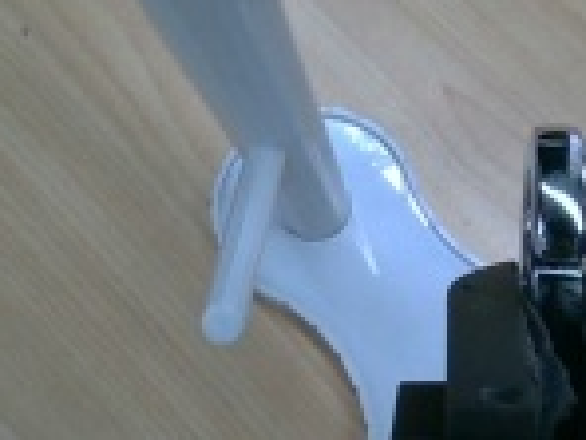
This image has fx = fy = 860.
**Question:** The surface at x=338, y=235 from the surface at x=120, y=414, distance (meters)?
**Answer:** Roughly 0.08 meters.

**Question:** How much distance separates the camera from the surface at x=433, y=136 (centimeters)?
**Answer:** Roughly 26 centimeters.

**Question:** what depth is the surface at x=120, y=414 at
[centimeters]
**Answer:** Roughly 26 centimeters.

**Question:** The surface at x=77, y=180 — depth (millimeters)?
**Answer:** Roughly 280 millimeters.

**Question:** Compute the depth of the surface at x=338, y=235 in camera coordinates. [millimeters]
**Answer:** Roughly 248 millimeters.

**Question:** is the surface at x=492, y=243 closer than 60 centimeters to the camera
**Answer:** Yes.

